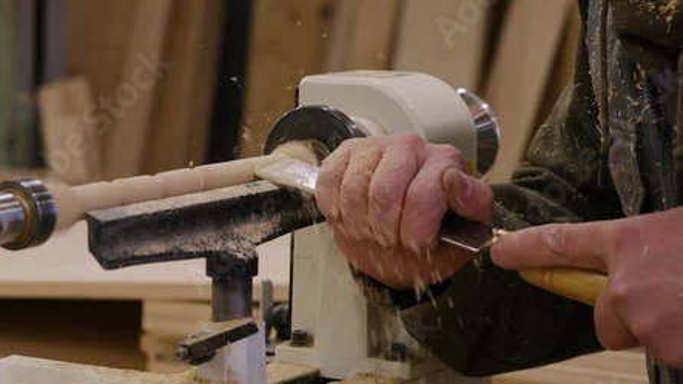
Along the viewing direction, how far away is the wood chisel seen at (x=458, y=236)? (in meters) Around 1.578 m
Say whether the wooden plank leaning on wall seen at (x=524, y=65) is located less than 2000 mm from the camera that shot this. Nope
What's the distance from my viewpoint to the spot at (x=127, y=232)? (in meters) Around 1.501 m
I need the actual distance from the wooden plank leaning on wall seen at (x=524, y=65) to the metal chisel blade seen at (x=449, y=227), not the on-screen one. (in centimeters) Around 195.5 cm
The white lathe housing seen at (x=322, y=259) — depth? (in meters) Around 1.772 m
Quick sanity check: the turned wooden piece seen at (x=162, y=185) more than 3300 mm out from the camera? Nope
